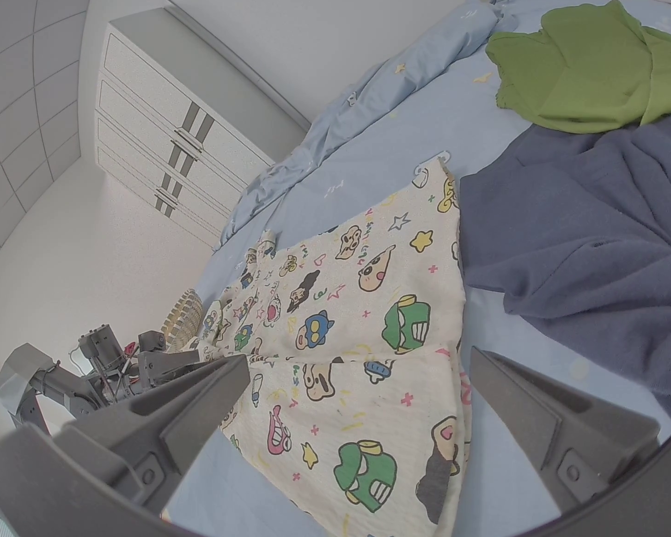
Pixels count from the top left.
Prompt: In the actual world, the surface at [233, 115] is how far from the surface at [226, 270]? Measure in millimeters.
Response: Roughly 1037 millimeters.

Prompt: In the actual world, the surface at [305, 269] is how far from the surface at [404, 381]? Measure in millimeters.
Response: Roughly 245 millimeters.

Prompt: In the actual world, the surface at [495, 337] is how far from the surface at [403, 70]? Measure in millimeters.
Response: Roughly 594 millimeters.

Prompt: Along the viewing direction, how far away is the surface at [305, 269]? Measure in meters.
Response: Roughly 0.355 meters.

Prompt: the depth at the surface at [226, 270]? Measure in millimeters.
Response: Roughly 799 millimeters.

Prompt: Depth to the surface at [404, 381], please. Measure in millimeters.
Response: Roughly 136 millimeters.

